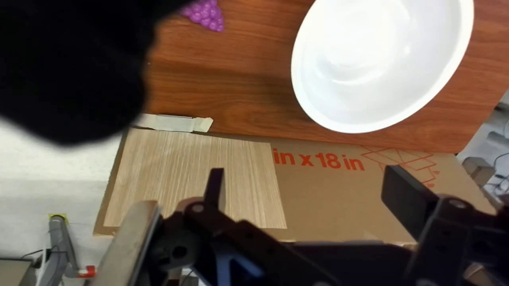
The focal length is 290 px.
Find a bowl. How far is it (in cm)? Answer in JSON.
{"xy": [380, 48], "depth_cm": 38.6}
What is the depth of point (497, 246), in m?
0.112
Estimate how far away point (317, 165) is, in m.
0.447
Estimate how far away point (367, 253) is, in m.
0.092
